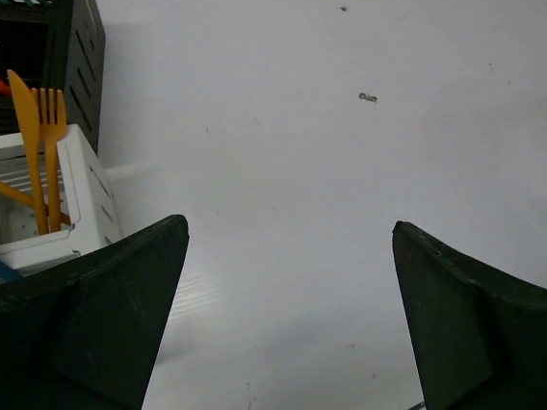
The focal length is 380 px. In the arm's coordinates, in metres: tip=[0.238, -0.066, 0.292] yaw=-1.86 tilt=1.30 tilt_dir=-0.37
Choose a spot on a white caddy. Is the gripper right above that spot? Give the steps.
White caddy: pixel (91, 193)
Going straight down, the gripper lands at: (226, 298)
Error right in the image ≈ -0.117 m
Error up in the image ≈ 0.060 m
Image right, in the arm's axes = (cos(yaw), sin(yaw)) = (cos(-1.86), sin(-1.86)) = (-0.285, -0.958)
Image up, in the arm's axes = (-sin(yaw), cos(yaw)) = (0.958, -0.285)
Move = error right × image right + error up × image up = -0.117 × (-0.285, -0.958) + 0.060 × (0.958, -0.285) = (0.091, 0.095) m
Goal = tip + move = (0.238, -0.066) + (0.091, 0.095) = (0.329, 0.029) m
Distance to move = √(0.091² + 0.095²) = 0.132 m
Lined up (within 0.02 m)? 0.132 ≥ 0.02, so no
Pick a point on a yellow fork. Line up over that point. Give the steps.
Yellow fork: pixel (53, 140)
Going straight down, the gripper lands at: (226, 298)
Error right in the image ≈ -0.149 m
Error up in the image ≈ 0.094 m
Image right, in the arm's axes = (cos(yaw), sin(yaw)) = (cos(-1.86), sin(-1.86)) = (-0.285, -0.958)
Image up, in the arm's axes = (-sin(yaw), cos(yaw)) = (0.958, -0.285)
Move = error right × image right + error up × image up = -0.149 × (-0.285, -0.958) + 0.094 × (0.958, -0.285) = (0.133, 0.116) m
Goal = tip + move = (0.238, -0.066) + (0.133, 0.116) = (0.371, 0.050) m
Distance to move = √(0.133² + 0.116²) = 0.176 m
Lined up before moving (within 0.02 m)? 0.176 ≥ 0.02, so no
